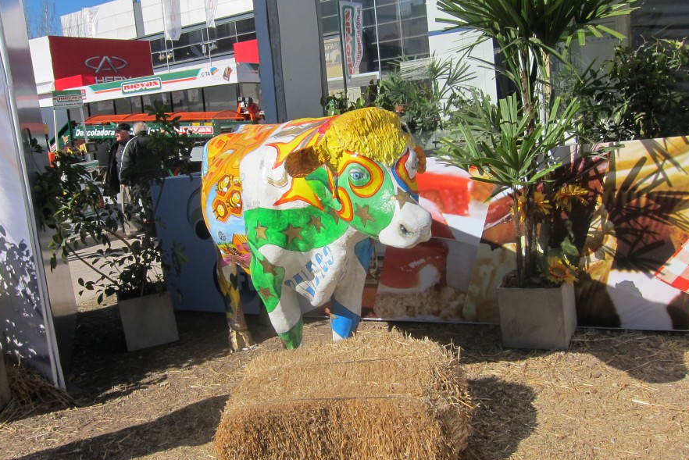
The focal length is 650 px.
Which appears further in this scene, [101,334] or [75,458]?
[101,334]

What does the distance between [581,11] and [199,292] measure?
11.3ft

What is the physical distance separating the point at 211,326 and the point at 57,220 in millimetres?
1553

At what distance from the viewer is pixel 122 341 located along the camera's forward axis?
4.79 meters

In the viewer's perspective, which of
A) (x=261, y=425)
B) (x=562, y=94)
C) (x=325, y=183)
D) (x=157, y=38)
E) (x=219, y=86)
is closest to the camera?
(x=261, y=425)

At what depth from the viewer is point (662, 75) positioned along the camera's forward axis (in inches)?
160

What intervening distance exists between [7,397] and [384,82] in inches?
150

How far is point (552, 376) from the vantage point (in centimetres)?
346

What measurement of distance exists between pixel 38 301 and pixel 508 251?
2.82 meters

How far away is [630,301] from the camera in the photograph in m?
3.92

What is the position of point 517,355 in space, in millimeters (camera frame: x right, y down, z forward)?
(991, 721, 3765)

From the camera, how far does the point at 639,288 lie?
390 cm

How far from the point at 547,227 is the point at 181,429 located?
2351 mm

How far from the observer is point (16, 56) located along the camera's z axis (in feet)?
12.1

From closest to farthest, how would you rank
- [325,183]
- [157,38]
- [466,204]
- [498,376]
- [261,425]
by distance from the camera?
[261,425] → [325,183] → [498,376] → [466,204] → [157,38]

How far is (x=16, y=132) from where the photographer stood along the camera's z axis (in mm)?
3455

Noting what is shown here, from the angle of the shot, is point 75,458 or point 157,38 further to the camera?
point 157,38

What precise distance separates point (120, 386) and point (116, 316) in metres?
1.71

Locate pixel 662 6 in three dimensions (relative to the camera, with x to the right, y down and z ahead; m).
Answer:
(3.17, -2.23, 6.56)

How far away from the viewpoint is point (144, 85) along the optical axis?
17.9 metres

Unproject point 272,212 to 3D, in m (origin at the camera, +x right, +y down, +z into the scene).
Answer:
(-0.34, -0.09, 3.09)

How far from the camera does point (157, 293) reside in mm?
4595

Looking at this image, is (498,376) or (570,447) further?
(498,376)
